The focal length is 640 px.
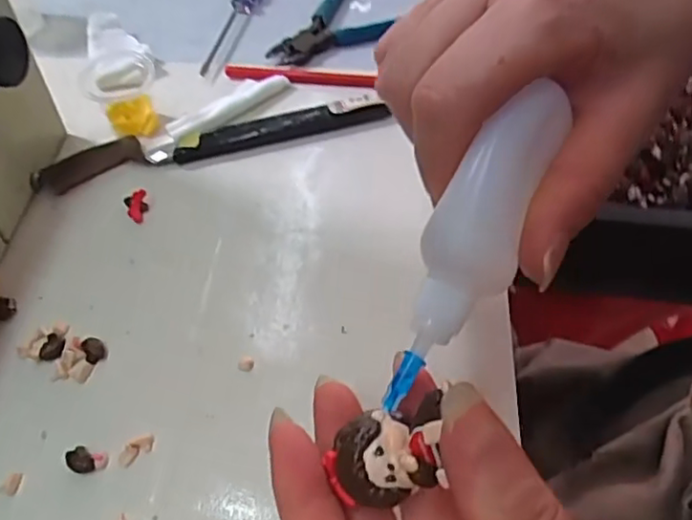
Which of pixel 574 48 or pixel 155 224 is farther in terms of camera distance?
pixel 155 224

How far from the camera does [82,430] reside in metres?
0.25

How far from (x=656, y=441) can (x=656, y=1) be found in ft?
0.84

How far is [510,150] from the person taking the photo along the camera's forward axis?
0.602 feet

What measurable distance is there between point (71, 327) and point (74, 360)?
17 millimetres

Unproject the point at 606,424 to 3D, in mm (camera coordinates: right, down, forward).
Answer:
(147, 93, 359)

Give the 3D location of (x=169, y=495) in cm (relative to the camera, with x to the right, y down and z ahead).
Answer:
(-6.4, 8.6, 23.1)

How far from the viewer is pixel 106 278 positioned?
29.2cm

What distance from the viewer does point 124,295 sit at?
11.29 inches

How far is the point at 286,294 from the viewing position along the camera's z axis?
0.940ft

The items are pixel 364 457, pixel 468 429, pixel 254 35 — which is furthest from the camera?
pixel 254 35

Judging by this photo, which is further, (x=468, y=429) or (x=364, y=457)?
(x=364, y=457)

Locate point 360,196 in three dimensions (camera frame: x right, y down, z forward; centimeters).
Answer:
(0.7, -3.2, 32.0)

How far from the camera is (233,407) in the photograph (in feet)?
0.82

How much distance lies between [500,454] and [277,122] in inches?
9.43

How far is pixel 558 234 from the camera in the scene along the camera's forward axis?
7.05 inches

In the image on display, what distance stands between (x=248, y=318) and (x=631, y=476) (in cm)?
22.4

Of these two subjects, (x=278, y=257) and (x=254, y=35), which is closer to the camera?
(x=278, y=257)

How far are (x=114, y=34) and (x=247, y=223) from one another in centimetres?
16.9

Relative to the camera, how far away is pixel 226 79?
37.9 cm

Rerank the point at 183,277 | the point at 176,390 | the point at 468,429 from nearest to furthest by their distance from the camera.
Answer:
the point at 468,429, the point at 176,390, the point at 183,277

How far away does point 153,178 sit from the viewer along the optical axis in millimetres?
327

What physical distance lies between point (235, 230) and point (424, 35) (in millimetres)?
150
